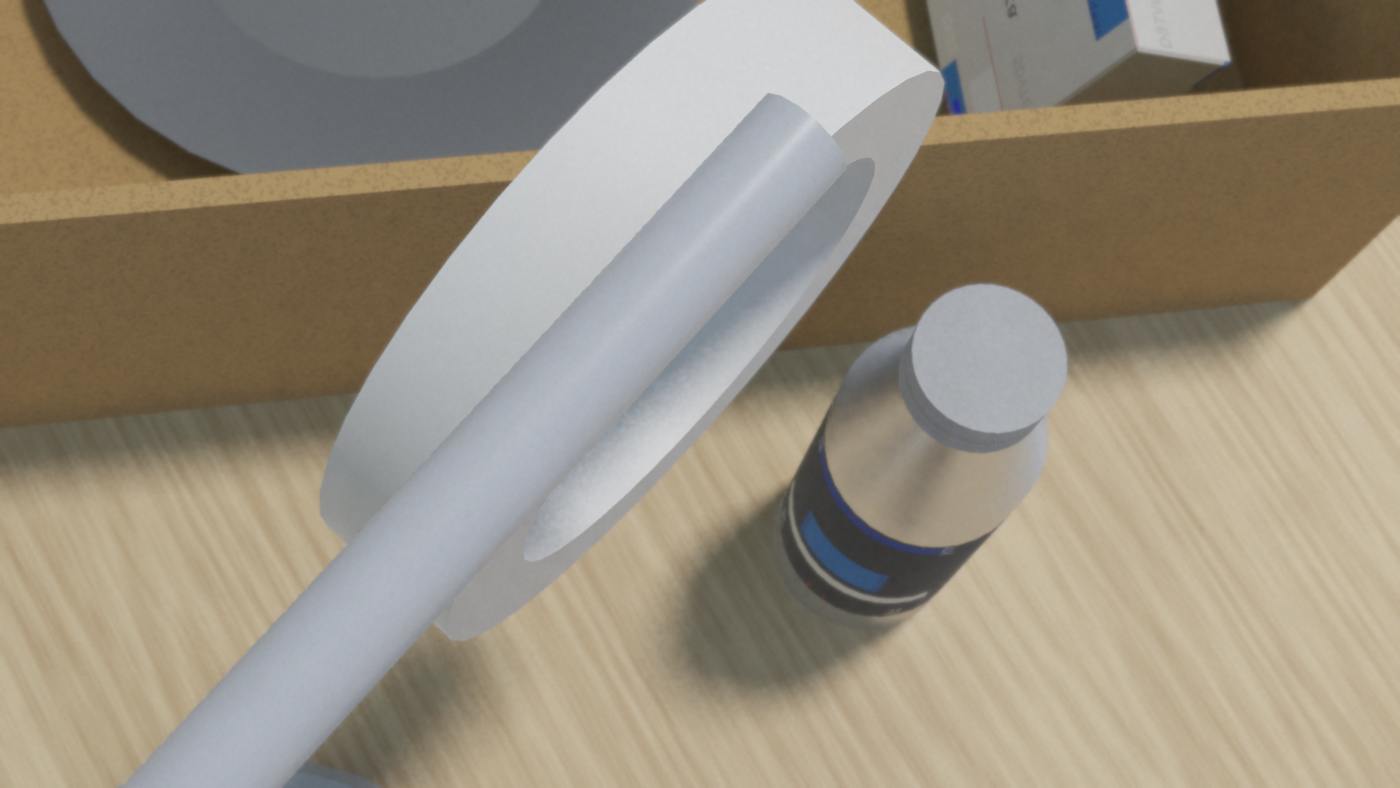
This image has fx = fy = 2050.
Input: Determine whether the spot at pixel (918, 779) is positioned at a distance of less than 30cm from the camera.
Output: No.
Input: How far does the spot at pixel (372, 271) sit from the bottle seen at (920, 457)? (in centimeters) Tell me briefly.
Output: About 12.7cm apart.
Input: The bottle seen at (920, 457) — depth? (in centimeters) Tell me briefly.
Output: Estimated at 40.5cm.
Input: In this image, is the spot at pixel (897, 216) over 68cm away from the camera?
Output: No.
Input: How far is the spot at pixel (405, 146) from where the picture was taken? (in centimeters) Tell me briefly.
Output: About 52.2cm from the camera.
